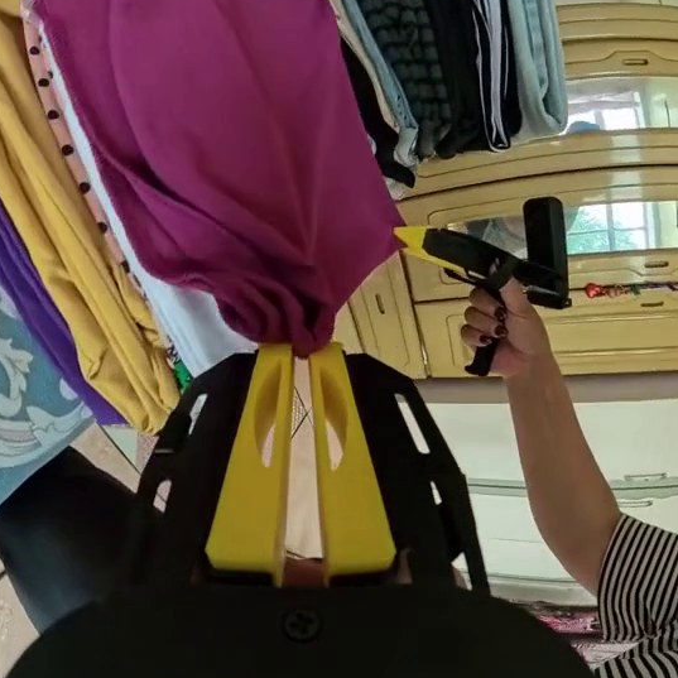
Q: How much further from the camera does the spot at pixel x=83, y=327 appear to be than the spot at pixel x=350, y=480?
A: The gap is 10.2 centimetres.
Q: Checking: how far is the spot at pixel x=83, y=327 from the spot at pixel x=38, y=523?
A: Close to 16.6 centimetres.
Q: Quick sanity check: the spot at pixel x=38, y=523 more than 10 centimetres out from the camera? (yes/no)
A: Yes.
